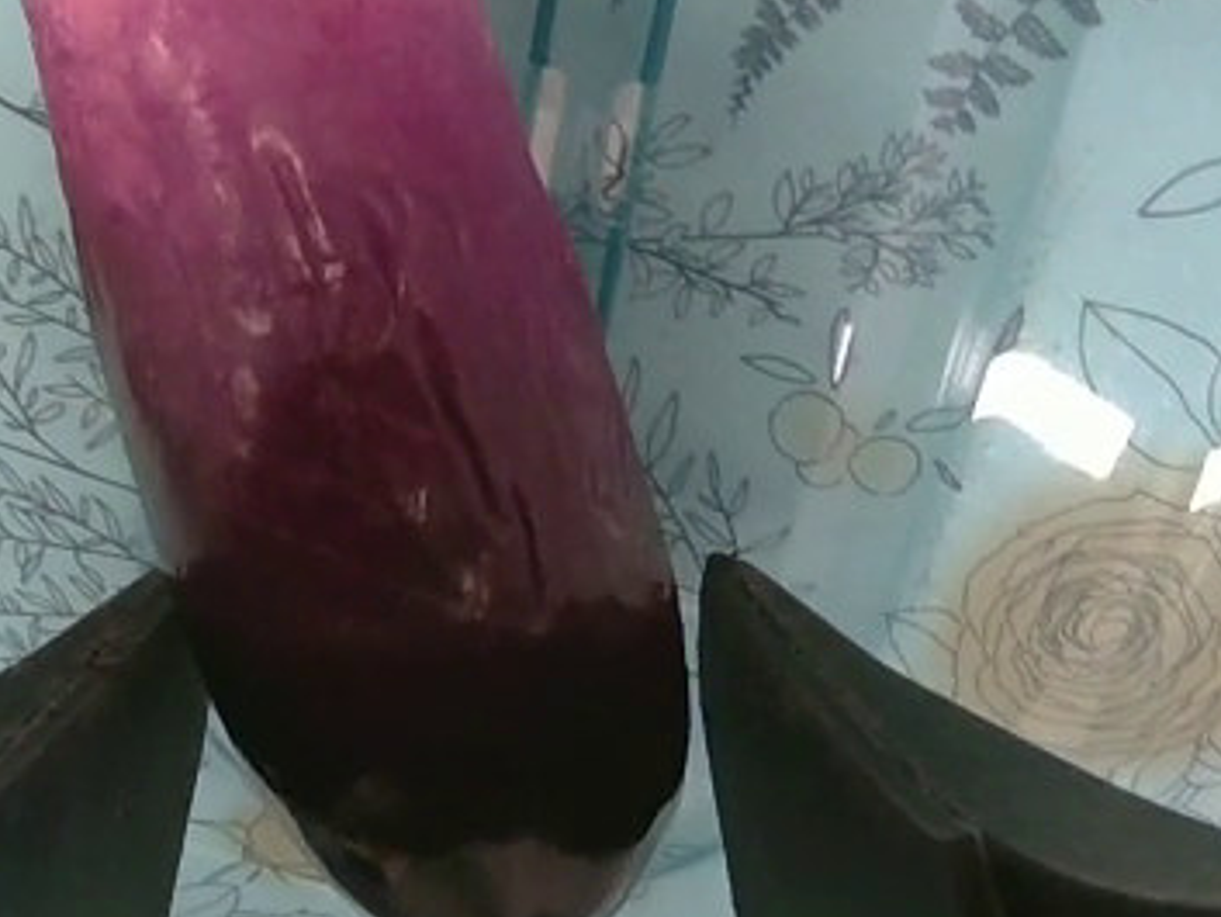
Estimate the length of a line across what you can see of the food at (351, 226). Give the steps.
Actual size ≈ 3.9 cm
Edges: (94, 308), (533, 170)
Size in the image = sqrt((533 - 94)^2 + (308 - 170)^2) = 460 px
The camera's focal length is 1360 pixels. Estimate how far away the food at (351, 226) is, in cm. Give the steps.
Depth = focal length * actual size / size in the image = 1360 * 3.9 / 460 = 11.5 cm
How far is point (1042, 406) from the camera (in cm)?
15.8
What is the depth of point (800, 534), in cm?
17.0
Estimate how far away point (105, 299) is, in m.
0.12
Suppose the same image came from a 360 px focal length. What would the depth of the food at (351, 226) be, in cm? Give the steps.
Depth = focal length * actual size / size in the image = 360 * 3.9 / 460 = 3.1 cm
